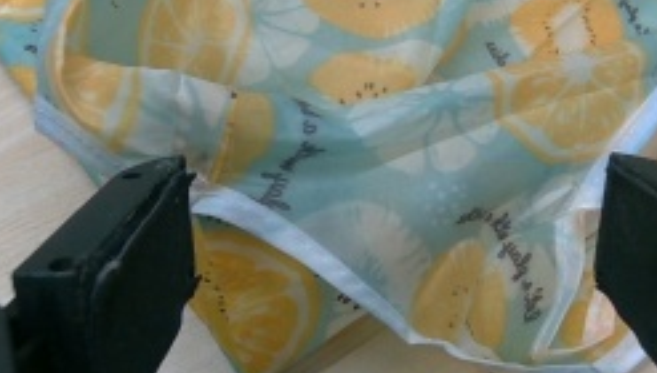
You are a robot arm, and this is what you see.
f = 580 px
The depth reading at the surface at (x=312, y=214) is 0.122 meters.
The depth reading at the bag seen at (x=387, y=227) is 0.128 meters.
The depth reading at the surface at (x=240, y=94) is 0.114 meters.
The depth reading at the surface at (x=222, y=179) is 0.116 meters.
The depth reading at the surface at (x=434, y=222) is 0.134 meters.
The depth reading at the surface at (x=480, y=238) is 0.150 meters.
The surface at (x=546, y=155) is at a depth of 0.142 meters.
